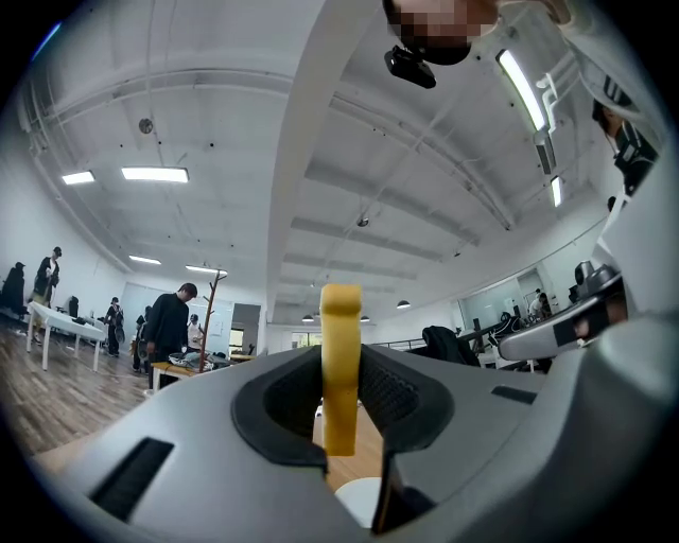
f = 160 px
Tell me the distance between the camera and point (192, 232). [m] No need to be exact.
3.5
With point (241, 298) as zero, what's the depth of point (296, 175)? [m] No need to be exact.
-4.2
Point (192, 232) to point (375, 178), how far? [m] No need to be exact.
4.9
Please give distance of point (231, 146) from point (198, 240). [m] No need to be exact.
3.3
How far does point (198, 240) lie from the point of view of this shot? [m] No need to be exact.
3.8
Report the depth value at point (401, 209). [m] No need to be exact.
3.1
